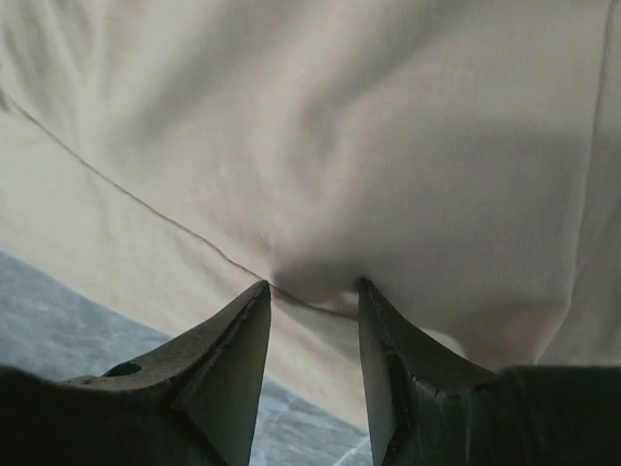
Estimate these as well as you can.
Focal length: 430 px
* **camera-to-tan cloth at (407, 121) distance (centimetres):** 11.4
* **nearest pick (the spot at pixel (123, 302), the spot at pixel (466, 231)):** spot at pixel (466, 231)
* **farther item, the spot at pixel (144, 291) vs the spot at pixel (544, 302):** spot at pixel (144, 291)
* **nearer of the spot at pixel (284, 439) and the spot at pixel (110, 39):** spot at pixel (110, 39)
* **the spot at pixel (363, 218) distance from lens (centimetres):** 13.3
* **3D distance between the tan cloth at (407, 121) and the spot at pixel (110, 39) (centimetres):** 10.5
